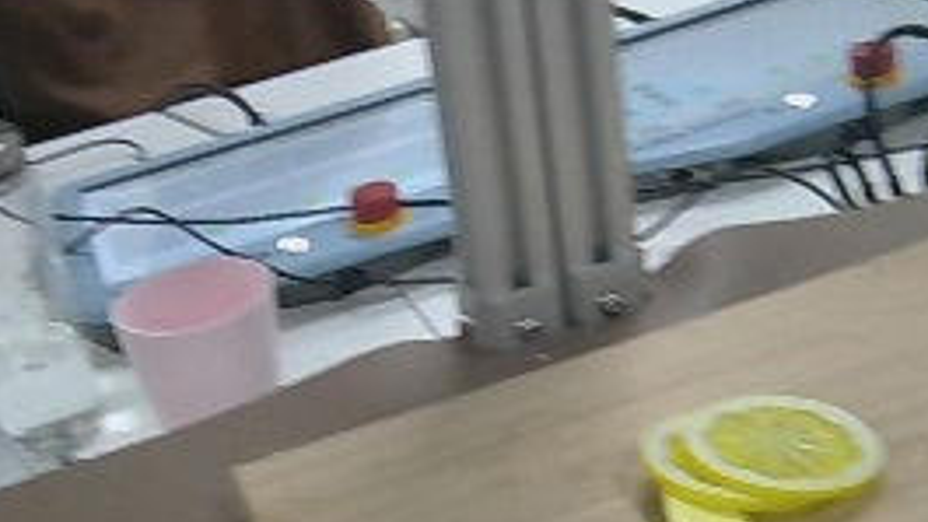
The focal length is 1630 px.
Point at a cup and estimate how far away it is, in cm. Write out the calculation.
Location: (197, 327)
Edges: (135, 363), (275, 307)
Span in the image = sqrt((275 - 135)^2 + (363 - 307)^2) = 151 px
True span: about 6.8 cm
Depth = focal length * true span / span in the image = 1630 * 6.8 / 151 = 73.4 cm
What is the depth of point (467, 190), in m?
0.575
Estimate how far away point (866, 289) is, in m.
0.567
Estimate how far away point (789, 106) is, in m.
0.965
